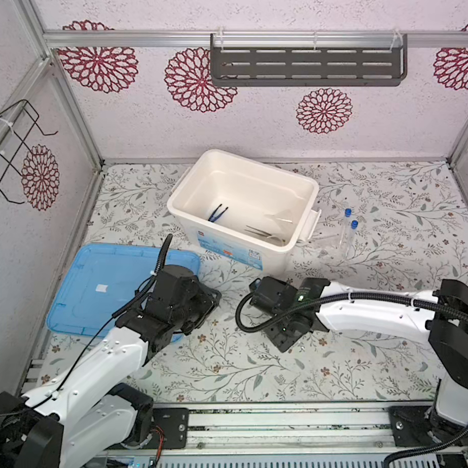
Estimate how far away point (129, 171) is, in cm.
121.6
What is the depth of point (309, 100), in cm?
112.5
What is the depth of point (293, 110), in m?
1.146
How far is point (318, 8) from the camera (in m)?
0.912
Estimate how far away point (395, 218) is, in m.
1.098
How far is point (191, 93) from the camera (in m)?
1.092
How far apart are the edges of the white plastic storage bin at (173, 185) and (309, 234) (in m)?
0.358
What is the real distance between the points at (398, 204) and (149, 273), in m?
0.776
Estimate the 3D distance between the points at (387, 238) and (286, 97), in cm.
49.7
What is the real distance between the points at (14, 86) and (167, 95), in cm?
37.5
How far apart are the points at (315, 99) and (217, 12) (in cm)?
37.2
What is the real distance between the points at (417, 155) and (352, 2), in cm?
59.1
